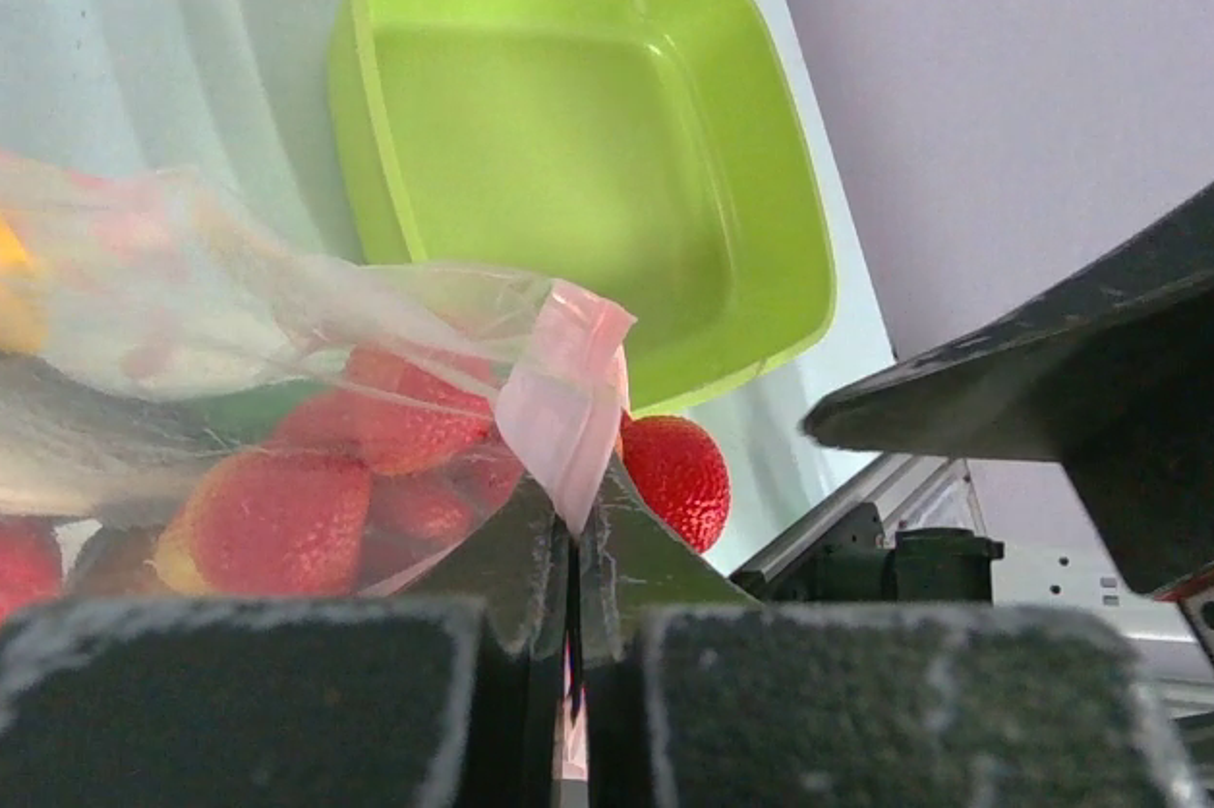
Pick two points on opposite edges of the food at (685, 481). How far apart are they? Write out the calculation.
Physical size ≈ 3.8 cm
Edges: (647, 417), (719, 537)
Size in pixels = √((719 − 647)² + (537 − 417)²) = 140 px
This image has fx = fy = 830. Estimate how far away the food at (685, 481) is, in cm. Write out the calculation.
Depth = focal length × physical size ÷ size in pixels = 830 × 3.8 ÷ 140 = 22.5 cm
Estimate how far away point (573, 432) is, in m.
0.118
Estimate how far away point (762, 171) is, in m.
0.626
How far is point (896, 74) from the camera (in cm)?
81.6
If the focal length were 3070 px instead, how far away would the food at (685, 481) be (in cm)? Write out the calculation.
Depth = focal length × physical size ÷ size in pixels = 3070 × 3.8 ÷ 140 = 83.3 cm
